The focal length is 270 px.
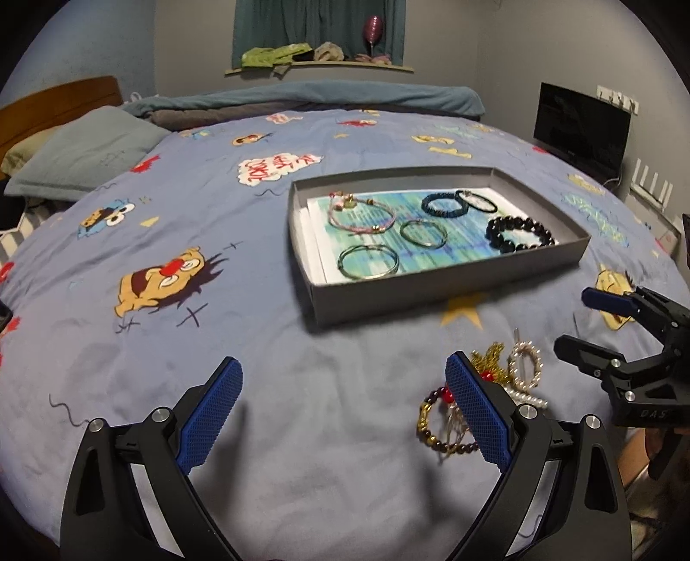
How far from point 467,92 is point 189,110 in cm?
135.8

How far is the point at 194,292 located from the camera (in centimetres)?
18.7

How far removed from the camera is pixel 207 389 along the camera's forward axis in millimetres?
82

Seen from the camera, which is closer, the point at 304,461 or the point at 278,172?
the point at 304,461

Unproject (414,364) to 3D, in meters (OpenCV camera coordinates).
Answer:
(0.044, 0.050, 0.159)

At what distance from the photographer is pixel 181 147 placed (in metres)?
0.581

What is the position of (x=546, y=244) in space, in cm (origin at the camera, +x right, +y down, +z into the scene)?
(21.7, -4.5, 22.3)

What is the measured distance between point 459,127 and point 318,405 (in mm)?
1015

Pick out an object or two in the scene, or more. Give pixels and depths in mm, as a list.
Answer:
- bed (129, 353): 137 mm

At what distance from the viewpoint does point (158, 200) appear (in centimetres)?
32.9

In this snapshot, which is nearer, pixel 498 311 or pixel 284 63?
pixel 498 311

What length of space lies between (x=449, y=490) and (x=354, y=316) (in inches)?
5.00

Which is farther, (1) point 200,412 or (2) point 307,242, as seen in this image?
(2) point 307,242

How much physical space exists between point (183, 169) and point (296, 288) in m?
0.449

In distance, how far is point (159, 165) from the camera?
1.516ft

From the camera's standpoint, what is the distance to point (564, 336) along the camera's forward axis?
126 mm

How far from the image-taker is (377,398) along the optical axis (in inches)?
5.69

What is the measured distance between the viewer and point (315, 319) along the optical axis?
6.92 inches
